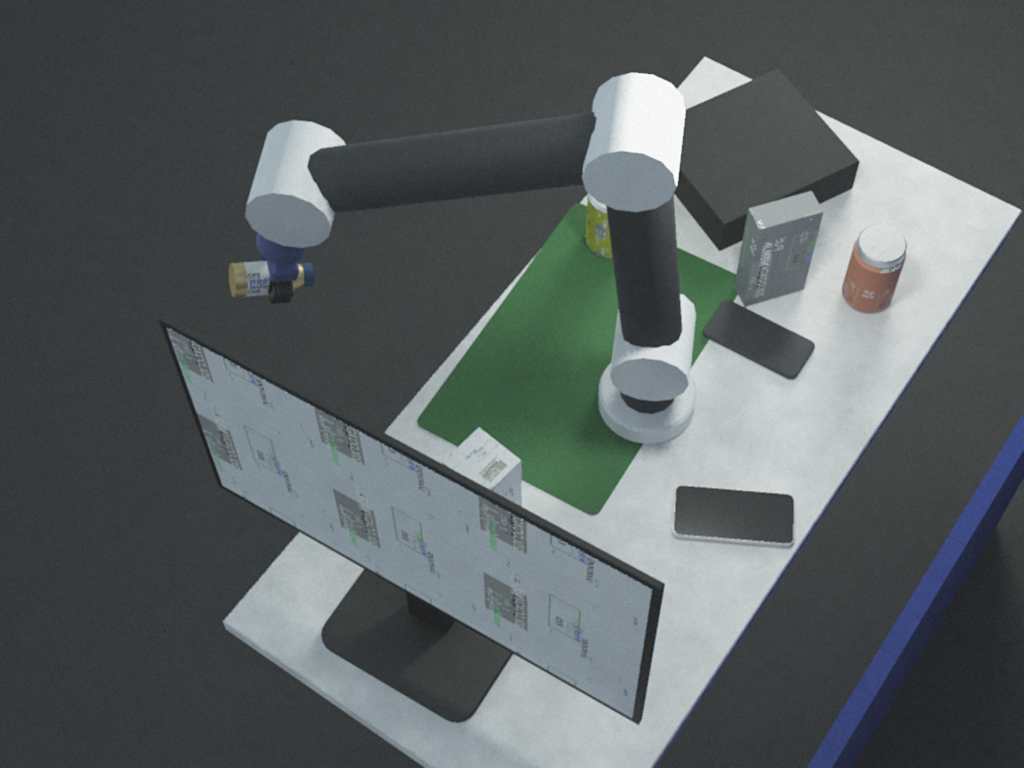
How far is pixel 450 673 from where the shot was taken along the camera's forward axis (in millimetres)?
1896

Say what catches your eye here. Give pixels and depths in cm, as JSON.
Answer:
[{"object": "bottle", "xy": [259, 278], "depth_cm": 195.1}, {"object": "monitor", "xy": [421, 548], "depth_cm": 171.5}]

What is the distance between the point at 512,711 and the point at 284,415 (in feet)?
1.631

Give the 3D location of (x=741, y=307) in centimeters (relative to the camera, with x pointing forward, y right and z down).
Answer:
(217.7, 32.0, -10.7)

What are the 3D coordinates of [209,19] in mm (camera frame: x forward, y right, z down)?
(3644, -706, -851)

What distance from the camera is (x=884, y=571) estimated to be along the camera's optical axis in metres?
2.878

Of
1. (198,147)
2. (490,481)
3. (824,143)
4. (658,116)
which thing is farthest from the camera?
(198,147)

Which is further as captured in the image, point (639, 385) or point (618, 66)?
point (618, 66)

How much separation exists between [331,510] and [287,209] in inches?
13.57

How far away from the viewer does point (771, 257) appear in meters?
2.102

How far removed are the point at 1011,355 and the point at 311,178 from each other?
184.7 cm

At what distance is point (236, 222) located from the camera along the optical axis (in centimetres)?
332.6

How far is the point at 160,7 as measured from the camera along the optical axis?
366.6 cm

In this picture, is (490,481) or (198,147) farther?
(198,147)

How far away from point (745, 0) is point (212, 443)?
2255 millimetres

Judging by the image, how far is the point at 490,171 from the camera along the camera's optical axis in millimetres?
1686

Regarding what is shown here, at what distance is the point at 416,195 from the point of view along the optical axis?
5.674ft

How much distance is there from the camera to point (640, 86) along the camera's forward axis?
1642mm
